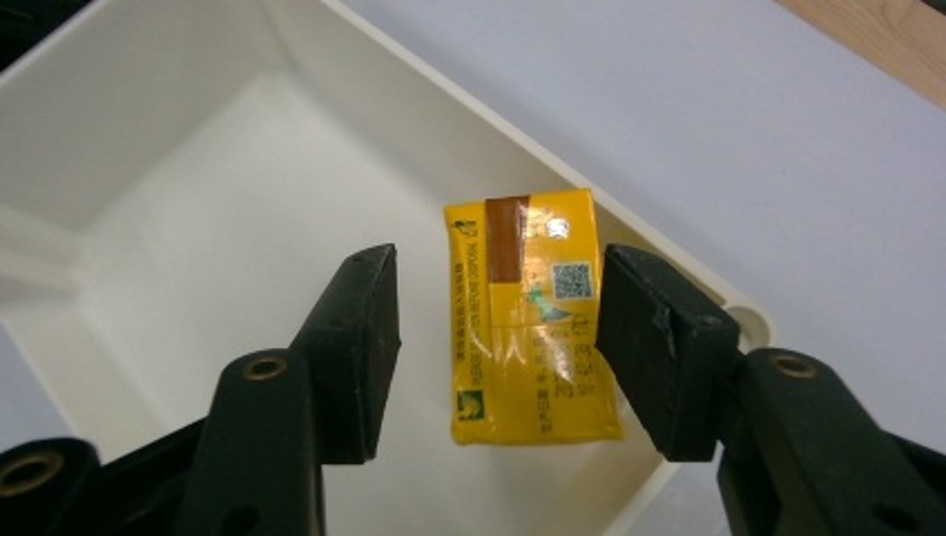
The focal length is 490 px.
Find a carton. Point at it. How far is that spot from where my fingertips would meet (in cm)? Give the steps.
Where the fingertips would meet: at (510, 295), depth ≈ 11.2 cm
Carton: at (532, 320), depth ≈ 12.8 cm
Forward = object depth − fingertip depth = 12.8 − 11.2 = 1.6 cm
Right of the fingertips ≈ 0.7 cm
Down from the fingertips ≈ 0.7 cm
Total distance = √(forward² + right² + down²) = √(1.6² + 0.7² + 0.7²) = 1.9 cm
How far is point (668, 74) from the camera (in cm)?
26.0
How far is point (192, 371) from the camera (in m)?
0.240
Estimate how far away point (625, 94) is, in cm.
26.0
